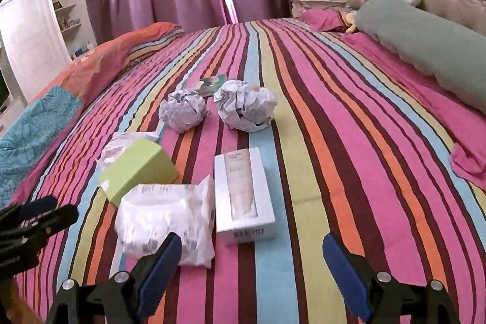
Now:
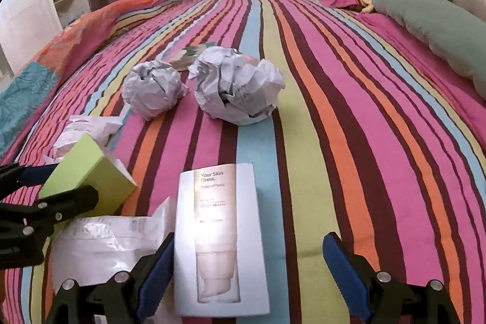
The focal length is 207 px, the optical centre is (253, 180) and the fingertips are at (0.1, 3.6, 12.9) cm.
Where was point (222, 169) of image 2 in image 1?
[241, 152]
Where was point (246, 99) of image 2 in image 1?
[253, 113]
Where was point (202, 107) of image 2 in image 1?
[224, 120]
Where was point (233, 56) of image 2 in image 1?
[243, 85]
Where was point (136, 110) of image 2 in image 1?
[174, 124]
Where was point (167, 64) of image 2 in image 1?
[194, 92]
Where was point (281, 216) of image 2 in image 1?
[280, 181]
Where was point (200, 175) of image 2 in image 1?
[227, 156]
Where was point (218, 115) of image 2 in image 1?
[235, 125]
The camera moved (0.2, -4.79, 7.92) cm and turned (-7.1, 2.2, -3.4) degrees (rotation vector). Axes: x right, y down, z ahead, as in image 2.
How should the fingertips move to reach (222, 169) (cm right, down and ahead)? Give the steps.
Same point in image 1: (241, 152)
Lens distortion: small
Corrected for the turn = (241, 152) rotated by (7.1, -2.2, 3.4) degrees = (235, 124)
Shift in y = 124 - 169 = -45 px
Pixels from centre = 124 - 180 = -56 px
Depth = (focal length * move down - pixels from centre * move ahead) / shift = (207 * (-4.79) - (-56) * 7.92) / (-45) = (-991.53 - (-443.52)) / (-45) = -548.01 / (-45) = 12.2 cm
Right of the camera = (x - centre x) * depth / focal length = (222 - 253) * 12.2 / 207 = -1.8 cm
Down from the camera = (y - centre y) * depth / focal length = (169 - 180) * 12.2 / 207 = -0.6 cm
From the fingertips = (right, down, depth) - fingertips = (-1.8, -0.6, 12.2) - (0.1, 3.6, 12.9) = (-1.9, -4.2, -0.7) cm
Is that point where the fingertips would close? no
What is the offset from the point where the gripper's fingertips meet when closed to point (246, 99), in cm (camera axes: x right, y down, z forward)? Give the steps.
Same point in image 1: (253, 113)
Lens distortion: small
Corrected for the turn = (253, 113) rotated by (7.1, -2.2, 3.4) degrees = (250, 83)
Shift in y = 83 - 99 = -16 px
Pixels from centre = 83 - 180 = -97 px
Depth = (focal length * move down - pixels from centre * move ahead) / shift = (207 * (-4.79) - (-97) * 7.92) / (-16) = (-991.53 - (-768.24)) / (-16) = -223.29 / (-16) = 14.0 cm
Right of the camera ~ -0.5 cm
Down from the camera ~ -5.8 cm
From the fingertips = (right, down, depth) - fingertips = (-0.5, -5.8, 14.0) - (0.1, 3.6, 12.9) = (-0.6, -9.4, 1.1) cm
Is that point where the fingertips would close? no
